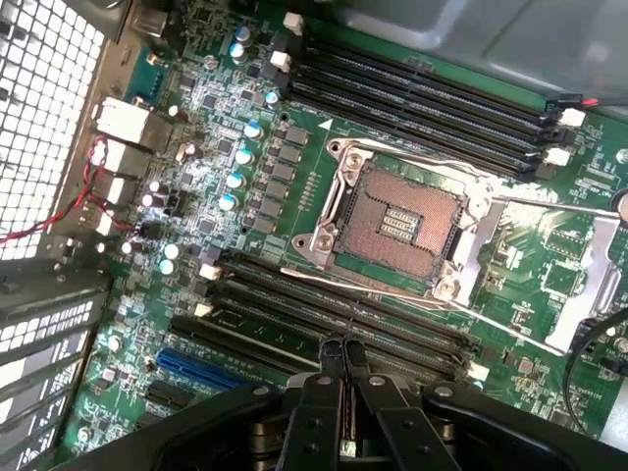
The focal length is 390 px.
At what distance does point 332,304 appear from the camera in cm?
21.5

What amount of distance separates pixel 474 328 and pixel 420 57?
0.493ft

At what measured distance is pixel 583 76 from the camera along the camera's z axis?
0.177 metres

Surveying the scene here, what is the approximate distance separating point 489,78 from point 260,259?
0.157 m

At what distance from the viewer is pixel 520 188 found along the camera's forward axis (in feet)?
0.675

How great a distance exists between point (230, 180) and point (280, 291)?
0.219 feet

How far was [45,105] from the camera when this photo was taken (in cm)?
16.2

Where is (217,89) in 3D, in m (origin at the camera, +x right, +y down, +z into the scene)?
(-0.054, -0.085, 0.217)

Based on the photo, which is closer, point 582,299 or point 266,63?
point 582,299

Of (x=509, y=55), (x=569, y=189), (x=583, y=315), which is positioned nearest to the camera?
(x=583, y=315)

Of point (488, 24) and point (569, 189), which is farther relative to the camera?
point (569, 189)

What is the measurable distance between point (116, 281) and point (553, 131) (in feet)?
0.821

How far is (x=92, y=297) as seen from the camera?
210 millimetres

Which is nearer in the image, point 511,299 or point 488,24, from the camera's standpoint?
point 488,24

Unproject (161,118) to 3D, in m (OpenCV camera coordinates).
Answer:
(-0.080, -0.064, 0.203)

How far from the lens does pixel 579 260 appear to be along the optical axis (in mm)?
206

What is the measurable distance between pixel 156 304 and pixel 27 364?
6.5 centimetres

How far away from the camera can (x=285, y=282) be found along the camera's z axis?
21.5 cm

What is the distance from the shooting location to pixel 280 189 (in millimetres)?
210

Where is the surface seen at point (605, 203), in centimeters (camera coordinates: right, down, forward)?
(15.6, -1.9, 20.4)

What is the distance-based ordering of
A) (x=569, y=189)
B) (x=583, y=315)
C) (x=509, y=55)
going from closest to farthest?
(x=583, y=315)
(x=509, y=55)
(x=569, y=189)

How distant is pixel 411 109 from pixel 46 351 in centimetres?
22.4

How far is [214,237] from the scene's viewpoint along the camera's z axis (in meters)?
0.220
